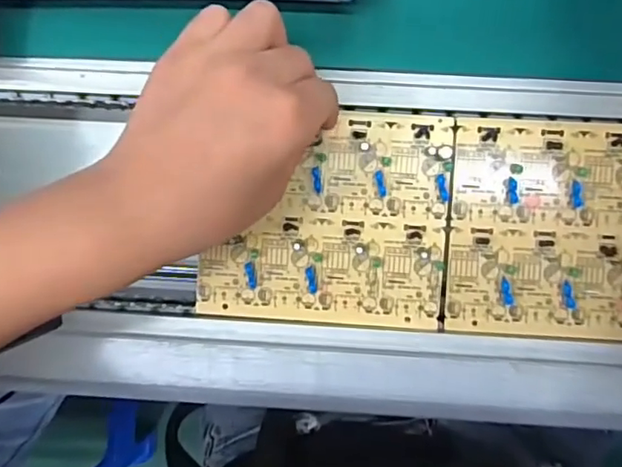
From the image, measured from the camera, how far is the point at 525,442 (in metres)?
0.45

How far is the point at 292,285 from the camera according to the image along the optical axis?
326 millimetres

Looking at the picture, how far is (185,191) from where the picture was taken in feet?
0.73

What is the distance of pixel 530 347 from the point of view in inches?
12.02

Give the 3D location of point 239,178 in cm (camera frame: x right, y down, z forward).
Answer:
(-2.7, -2.1, 22.4)

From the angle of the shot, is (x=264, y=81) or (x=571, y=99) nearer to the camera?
(x=264, y=81)

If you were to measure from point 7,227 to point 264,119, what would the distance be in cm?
10.6

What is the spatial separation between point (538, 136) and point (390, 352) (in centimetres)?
14.4

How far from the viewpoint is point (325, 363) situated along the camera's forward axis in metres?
0.31

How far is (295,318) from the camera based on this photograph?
0.33m

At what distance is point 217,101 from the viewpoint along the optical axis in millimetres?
223

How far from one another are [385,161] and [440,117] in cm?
3.9

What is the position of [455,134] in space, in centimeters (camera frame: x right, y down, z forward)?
(8.0, -5.5, 31.1)

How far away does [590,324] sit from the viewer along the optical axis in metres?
0.31

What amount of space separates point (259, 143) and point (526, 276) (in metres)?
0.18

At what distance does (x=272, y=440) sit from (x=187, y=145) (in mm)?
262

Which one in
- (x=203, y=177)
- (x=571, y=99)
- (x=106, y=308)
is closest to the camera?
(x=203, y=177)

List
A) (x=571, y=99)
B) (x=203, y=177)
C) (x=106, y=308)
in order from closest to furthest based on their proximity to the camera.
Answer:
(x=203, y=177), (x=571, y=99), (x=106, y=308)

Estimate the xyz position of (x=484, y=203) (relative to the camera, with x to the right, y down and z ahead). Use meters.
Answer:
(0.097, -0.017, 0.313)

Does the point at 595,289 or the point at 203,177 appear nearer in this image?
the point at 203,177

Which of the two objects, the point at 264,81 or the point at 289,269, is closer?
the point at 264,81

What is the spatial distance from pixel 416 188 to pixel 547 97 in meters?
0.09

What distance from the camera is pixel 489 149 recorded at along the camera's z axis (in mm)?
310
